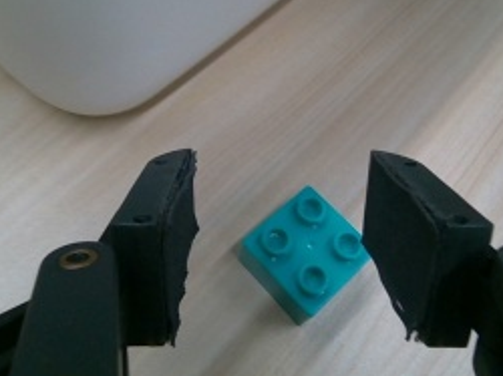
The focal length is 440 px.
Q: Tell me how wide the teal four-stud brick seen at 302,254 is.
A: 3.4cm
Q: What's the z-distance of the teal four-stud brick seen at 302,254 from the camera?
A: 13.9cm
